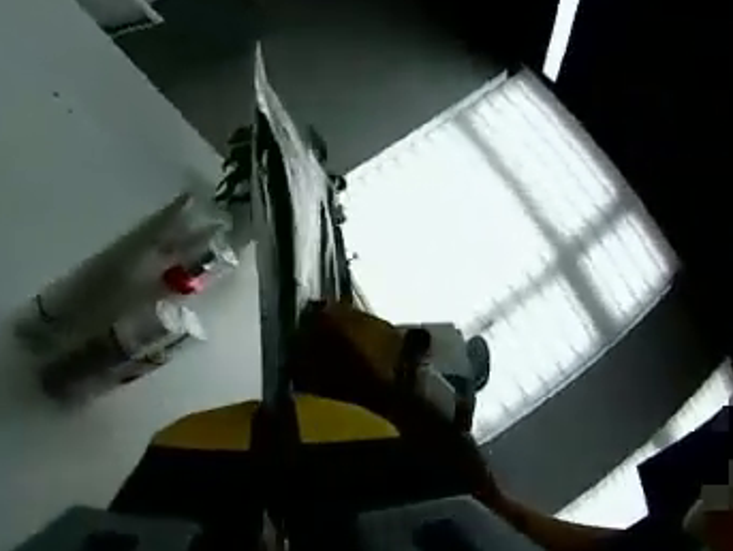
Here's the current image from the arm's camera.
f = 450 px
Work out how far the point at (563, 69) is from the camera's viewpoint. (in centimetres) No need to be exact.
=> Looks like 229 centimetres.
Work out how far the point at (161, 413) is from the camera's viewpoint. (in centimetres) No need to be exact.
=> Looks like 42 centimetres.
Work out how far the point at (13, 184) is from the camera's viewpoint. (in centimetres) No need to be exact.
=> Looks like 33 centimetres.
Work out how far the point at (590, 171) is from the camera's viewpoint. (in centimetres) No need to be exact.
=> Looks like 261 centimetres.
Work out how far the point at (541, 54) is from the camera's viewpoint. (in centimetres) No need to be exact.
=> Looks like 273 centimetres.
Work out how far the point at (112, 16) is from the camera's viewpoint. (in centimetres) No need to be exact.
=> Looks like 107 centimetres.
